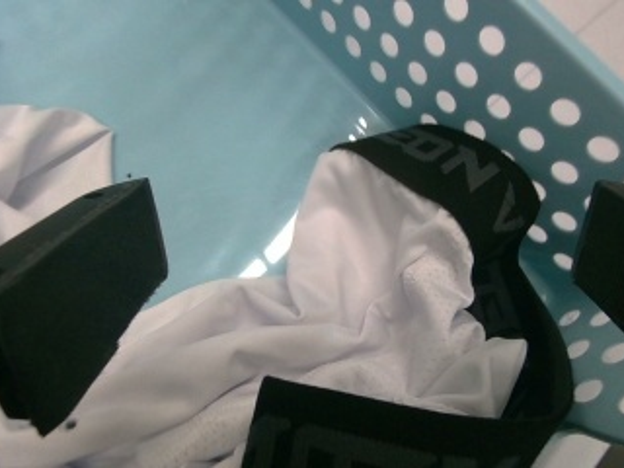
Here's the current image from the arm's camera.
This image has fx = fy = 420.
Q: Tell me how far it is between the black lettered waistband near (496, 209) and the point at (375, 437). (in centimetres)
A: My estimate is 8.1 cm.
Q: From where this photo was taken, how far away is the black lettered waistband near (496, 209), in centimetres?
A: About 13.2 cm from the camera.
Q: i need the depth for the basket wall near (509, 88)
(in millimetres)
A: Roughly 126 mm from the viewpoint.
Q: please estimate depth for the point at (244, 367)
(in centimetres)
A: Roughly 13.9 cm.
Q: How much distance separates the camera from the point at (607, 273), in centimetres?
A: It's about 7.7 cm away.
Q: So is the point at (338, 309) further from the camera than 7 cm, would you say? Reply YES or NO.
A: YES
